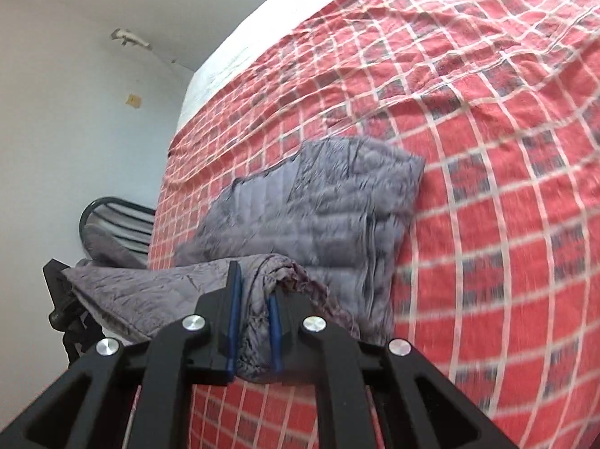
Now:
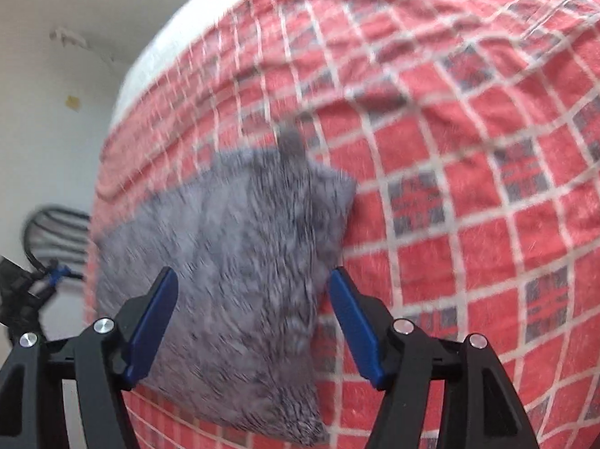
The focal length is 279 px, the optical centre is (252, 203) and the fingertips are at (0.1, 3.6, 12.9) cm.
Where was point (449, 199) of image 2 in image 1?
[492, 174]
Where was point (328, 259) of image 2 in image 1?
[405, 219]
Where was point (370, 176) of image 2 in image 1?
[435, 158]
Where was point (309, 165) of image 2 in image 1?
[389, 149]
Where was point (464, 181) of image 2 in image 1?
[502, 161]
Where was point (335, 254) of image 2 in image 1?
[410, 216]
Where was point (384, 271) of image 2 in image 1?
[447, 227]
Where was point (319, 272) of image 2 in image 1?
[399, 229]
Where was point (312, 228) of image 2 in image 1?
[392, 196]
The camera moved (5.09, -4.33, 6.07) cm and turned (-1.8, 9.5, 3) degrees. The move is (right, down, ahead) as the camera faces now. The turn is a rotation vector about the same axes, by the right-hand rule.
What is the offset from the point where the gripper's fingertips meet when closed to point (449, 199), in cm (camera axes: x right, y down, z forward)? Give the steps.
In image 1: (492, 174)
Lens distortion: too large to triangulate
Estimated depth ~ 16.3 cm
Right of the camera ~ 14.1 cm
Down from the camera ~ -0.3 cm
Offset = (right, down, depth) - fingertips = (14.1, -0.3, 16.3) - (0.1, 3.6, 12.9) = (14.0, -3.9, 3.4) cm
Between the fingers? no
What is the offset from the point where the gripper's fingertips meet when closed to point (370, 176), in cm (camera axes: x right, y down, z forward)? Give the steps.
In image 1: (435, 158)
Lens distortion: too large to triangulate
Estimated depth ~ 21.3 cm
Right of the camera ~ 9.7 cm
Down from the camera ~ -2.3 cm
Offset = (right, down, depth) - fingertips = (9.7, -2.3, 21.3) - (0.1, 3.6, 12.9) = (9.6, -5.9, 8.4) cm
Between the fingers? no
